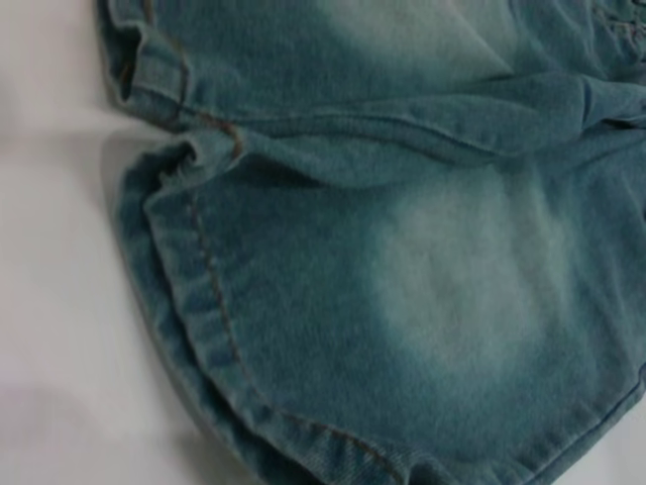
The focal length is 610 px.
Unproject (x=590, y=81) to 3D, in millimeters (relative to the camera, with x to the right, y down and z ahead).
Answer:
(137, -82, 312)

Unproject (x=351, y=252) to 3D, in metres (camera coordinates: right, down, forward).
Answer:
(0.013, 0.003, 0.223)

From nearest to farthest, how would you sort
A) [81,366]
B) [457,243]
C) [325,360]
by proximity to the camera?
1. [81,366]
2. [325,360]
3. [457,243]

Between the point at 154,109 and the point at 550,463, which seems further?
the point at 550,463

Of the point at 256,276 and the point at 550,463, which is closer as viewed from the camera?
the point at 256,276

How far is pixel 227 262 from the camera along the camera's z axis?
18.6 cm

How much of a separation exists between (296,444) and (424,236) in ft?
0.345

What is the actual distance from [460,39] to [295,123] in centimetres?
13.7

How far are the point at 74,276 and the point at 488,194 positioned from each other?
197 millimetres

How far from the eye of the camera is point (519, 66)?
345 millimetres

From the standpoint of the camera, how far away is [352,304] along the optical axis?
21.7 centimetres

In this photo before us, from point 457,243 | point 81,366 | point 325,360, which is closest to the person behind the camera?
point 81,366

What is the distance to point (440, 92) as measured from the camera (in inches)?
11.17

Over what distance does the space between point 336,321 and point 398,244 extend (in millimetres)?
48

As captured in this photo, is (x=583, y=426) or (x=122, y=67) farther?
(x=583, y=426)

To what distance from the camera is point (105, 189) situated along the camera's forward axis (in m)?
0.171

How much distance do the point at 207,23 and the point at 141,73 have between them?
42 mm

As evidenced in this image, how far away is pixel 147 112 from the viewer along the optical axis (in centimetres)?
17.7

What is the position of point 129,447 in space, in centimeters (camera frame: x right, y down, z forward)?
(-4.8, 5.2, 16.0)

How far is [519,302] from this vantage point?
0.288 m

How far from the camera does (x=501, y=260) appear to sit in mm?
285

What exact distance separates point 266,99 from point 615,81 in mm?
313

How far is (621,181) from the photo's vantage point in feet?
1.253
